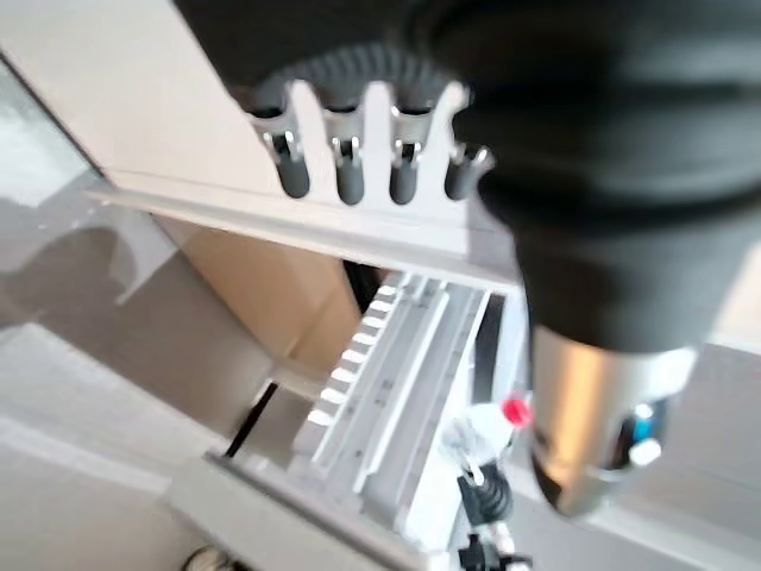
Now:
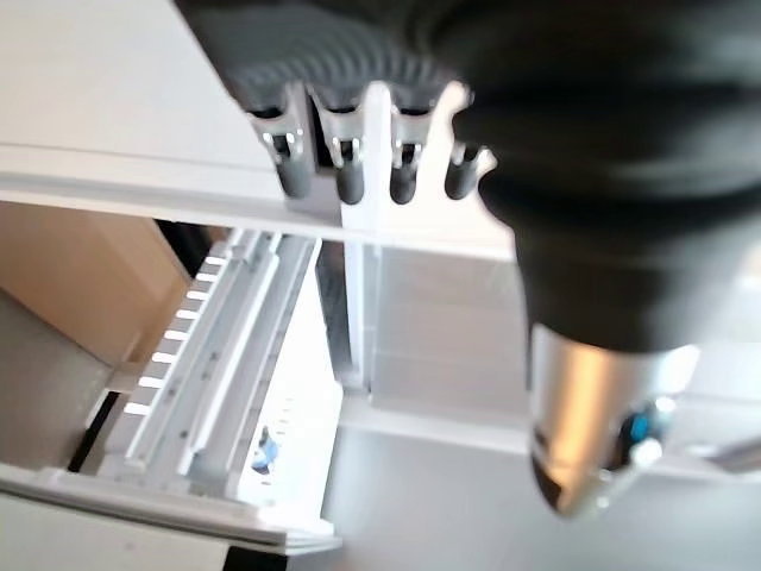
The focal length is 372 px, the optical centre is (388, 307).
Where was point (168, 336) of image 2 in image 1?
[347, 355]
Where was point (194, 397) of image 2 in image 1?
[368, 420]
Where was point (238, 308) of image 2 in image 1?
[410, 341]
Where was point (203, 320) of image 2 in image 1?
[379, 347]
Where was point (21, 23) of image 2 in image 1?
hidden
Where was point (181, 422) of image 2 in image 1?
[357, 442]
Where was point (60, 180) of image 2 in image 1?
[286, 216]
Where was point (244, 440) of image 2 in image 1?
[412, 475]
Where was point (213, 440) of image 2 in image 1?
[383, 467]
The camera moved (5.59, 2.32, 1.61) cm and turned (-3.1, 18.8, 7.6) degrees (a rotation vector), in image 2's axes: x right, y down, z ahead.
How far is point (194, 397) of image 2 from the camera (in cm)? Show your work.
Same point in image 1: (368, 420)
Lens distortion: small
Without the rotation = (368, 420) rotated by (3.1, -18.8, -7.6) degrees = (256, 415)
Shift in x = 256 - 194 = 62 px
Pixels from centre = 256 - 388 = -132 px
Depth = (focal length * move right - pixels from centre * move ahead) / shift = (372 * 5.59 - (-132) * 1.61) / 62 = (2079.48 - (-212.52)) / 62 = 2292 / 62 = 37.0 cm
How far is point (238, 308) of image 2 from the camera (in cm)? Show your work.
Same point in image 1: (410, 341)
Lens distortion: small
Without the rotation = (410, 341) rotated by (3.1, -18.8, -7.6) degrees = (289, 326)
Shift in x = 289 - 238 = 51 px
Pixels from centre = 289 - 388 = -99 px
Depth = (focal length * move right - pixels from centre * move ahead) / shift = (372 * 5.59 - (-99) * 1.61) / 51 = (2079.48 - (-159.39)) / 51 = 2238.87 / 51 = 43.9 cm
